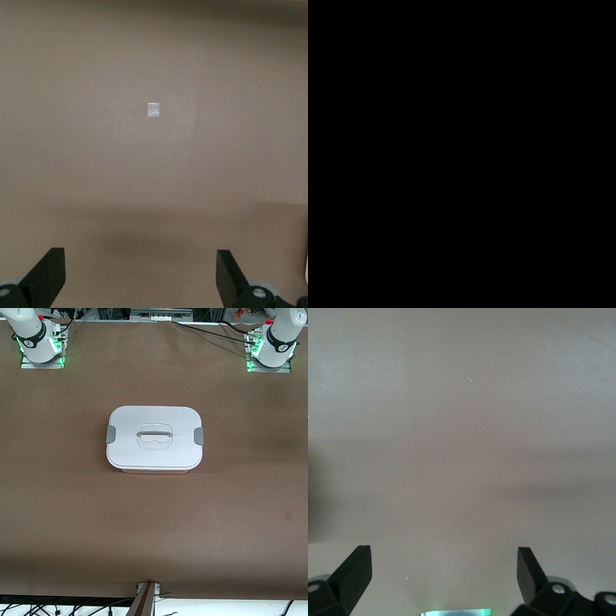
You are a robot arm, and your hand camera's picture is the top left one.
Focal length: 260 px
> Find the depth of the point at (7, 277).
21.0 in
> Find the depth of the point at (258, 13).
20.3 in
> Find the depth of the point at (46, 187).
20.6 in
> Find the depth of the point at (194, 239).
20.9 in
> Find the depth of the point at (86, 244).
20.9 in
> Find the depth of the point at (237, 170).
20.6 in
